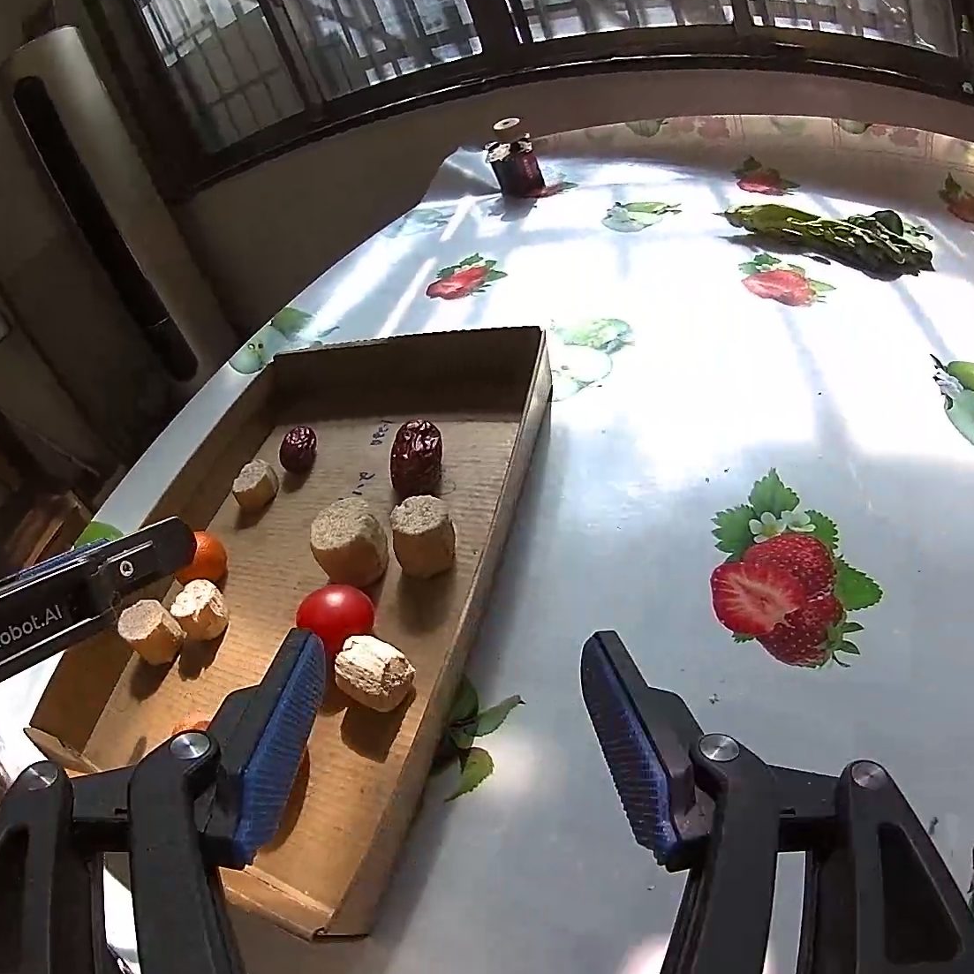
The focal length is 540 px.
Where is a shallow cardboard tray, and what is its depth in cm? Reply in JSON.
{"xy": [107, 706], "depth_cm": 23.6}
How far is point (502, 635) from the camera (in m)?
0.208
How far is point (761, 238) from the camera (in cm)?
36.3
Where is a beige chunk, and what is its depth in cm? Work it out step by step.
Location: (348, 539)
Endpoints: (325, 508), (376, 579)
Apparent size = √((376 - 325)² + (579 - 508)²) = 87 px
Actual size ≈ 3.9 cm
Depth = focal length × actual size / apparent size = 540 × 3.9 / 87 = 24.2 cm
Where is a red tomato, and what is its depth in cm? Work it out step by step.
Location: (337, 611)
Endpoints: (313, 592), (356, 635)
Apparent size = √((356 - 313)² + (635 - 592)²) = 61 px
Actual size ≈ 2.4 cm
Depth = focal length × actual size / apparent size = 540 × 2.4 / 61 = 21.2 cm
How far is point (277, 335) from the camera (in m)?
0.436
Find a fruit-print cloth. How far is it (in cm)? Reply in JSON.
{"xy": [524, 914], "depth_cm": 13.4}
